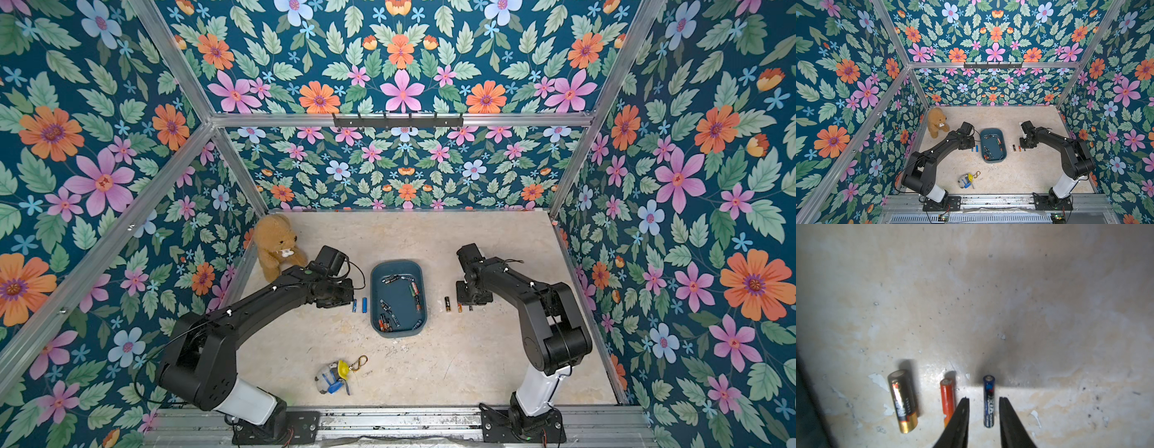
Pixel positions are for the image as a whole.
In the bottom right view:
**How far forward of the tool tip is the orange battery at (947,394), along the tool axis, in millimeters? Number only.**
8

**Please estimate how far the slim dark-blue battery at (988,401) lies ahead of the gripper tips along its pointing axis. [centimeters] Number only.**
0.6

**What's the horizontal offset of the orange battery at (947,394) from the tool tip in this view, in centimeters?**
2.9 left

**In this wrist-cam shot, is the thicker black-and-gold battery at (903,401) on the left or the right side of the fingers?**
left

